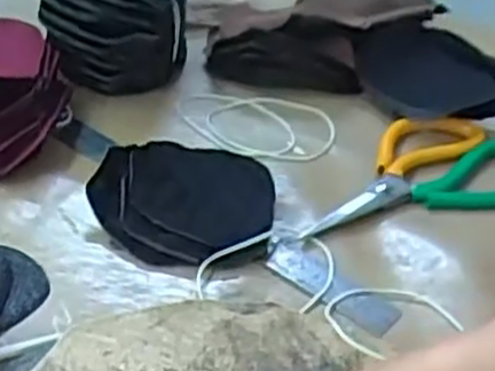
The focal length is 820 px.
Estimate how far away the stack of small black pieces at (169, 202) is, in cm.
49.3
